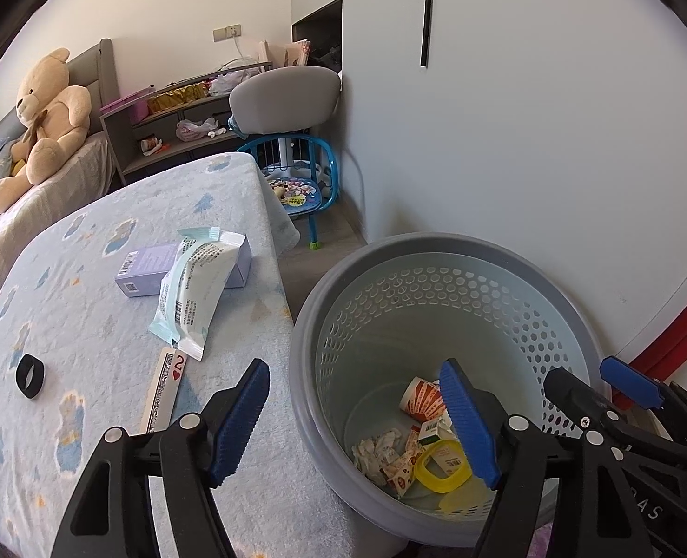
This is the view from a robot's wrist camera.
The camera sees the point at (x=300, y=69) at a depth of 0.68 metres.
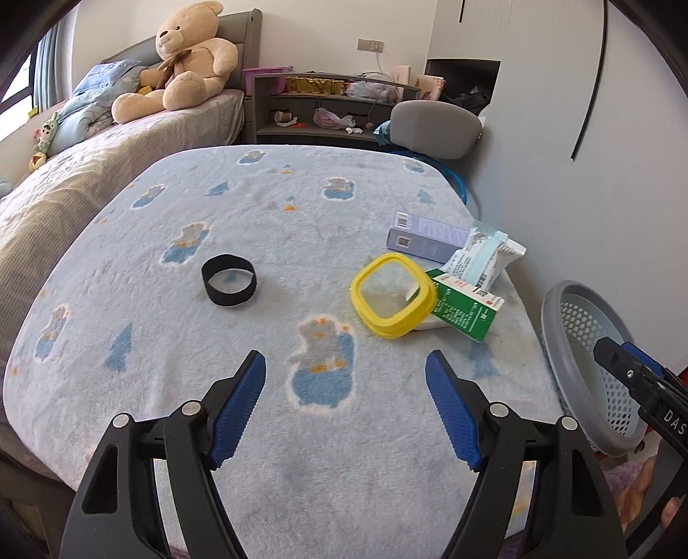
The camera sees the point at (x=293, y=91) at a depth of 1.31 metres.
